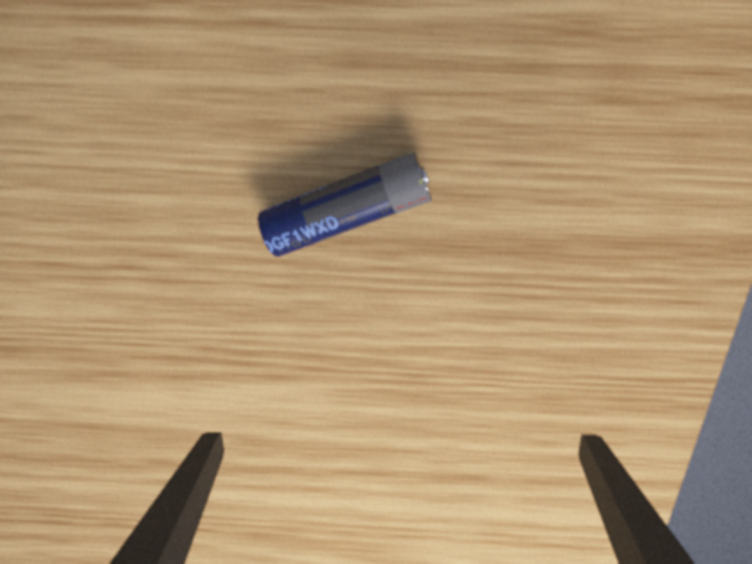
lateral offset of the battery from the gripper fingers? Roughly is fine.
2 centimeters left.

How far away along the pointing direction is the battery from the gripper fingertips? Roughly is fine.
Roughly 11 centimeters.

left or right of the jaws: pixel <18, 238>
Left.

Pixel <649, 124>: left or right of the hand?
Right.

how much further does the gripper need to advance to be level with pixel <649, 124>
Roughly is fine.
Roughly 13 centimeters.

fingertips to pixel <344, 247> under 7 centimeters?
Nope.

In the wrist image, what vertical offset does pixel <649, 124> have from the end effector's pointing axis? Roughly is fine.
5 centimeters up.

